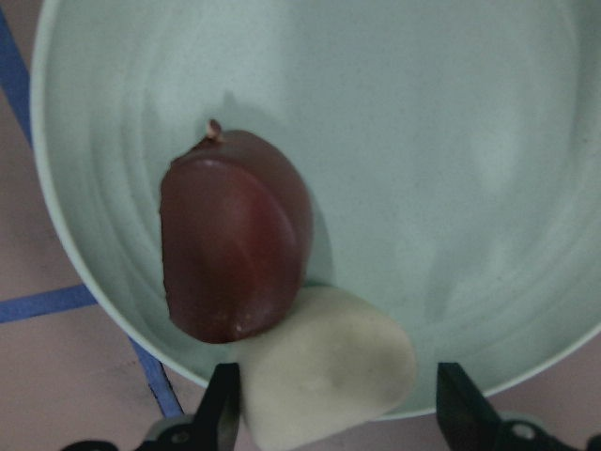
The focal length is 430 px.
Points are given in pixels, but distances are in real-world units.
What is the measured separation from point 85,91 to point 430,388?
160mm

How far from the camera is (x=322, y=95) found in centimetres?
13.5

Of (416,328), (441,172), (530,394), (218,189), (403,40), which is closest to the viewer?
(218,189)

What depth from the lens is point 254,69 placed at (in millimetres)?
131

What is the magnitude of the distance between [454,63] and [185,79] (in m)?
0.082

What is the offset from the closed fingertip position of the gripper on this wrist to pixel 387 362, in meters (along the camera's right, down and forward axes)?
(0.015, -0.015, -0.022)

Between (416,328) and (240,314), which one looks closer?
(240,314)

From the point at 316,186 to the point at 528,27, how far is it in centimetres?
8.0

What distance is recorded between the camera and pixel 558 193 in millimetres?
155

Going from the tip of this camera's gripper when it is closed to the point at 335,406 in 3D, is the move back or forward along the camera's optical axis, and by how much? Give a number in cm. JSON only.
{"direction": "back", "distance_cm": 2.6}

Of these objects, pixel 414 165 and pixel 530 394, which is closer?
pixel 414 165

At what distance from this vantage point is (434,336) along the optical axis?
17.8 cm

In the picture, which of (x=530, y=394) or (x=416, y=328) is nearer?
(x=416, y=328)

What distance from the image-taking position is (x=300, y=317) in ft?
0.444

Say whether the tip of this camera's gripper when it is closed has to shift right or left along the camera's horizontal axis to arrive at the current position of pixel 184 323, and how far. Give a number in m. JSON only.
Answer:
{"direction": "left", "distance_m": 0.048}

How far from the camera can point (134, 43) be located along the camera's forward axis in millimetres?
120

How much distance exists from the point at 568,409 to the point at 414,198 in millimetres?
152

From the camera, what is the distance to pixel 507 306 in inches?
6.77

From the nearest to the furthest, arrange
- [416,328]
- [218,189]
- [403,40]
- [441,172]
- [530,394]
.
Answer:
[218,189]
[403,40]
[441,172]
[416,328]
[530,394]

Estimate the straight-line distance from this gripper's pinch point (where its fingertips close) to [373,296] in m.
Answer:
0.036

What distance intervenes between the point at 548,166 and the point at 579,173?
0.037 feet

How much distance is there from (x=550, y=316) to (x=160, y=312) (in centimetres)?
14.5

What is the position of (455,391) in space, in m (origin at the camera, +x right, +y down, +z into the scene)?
(0.046, 0.051, 0.132)

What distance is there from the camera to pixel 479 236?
0.532ft

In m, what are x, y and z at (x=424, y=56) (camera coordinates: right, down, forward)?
(0.037, -0.051, 0.132)

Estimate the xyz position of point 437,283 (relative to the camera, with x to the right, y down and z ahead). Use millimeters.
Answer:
(52, 23, 170)

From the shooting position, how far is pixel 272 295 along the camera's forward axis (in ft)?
0.405
